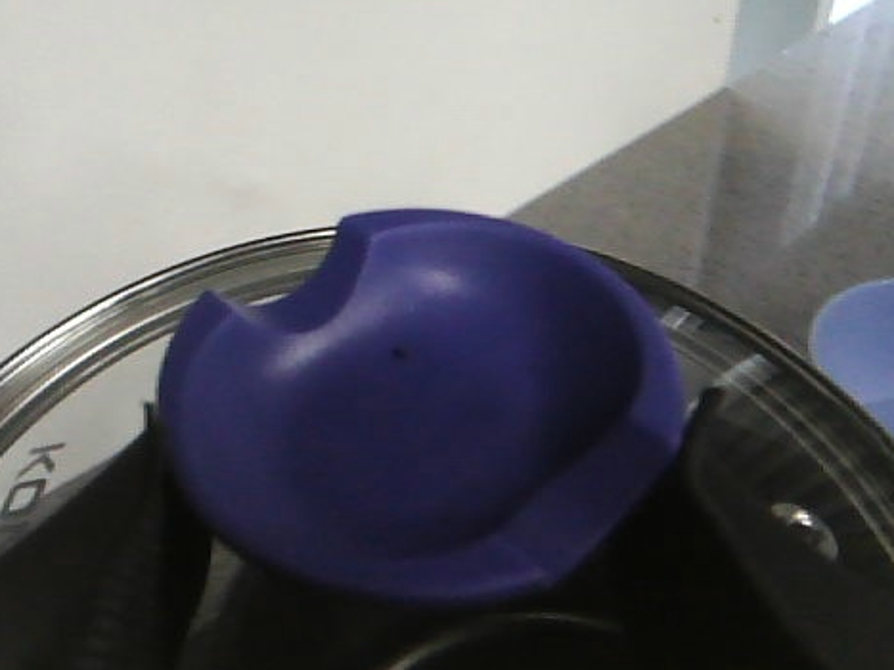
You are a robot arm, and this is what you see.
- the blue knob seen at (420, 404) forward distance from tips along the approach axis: 0.9 cm
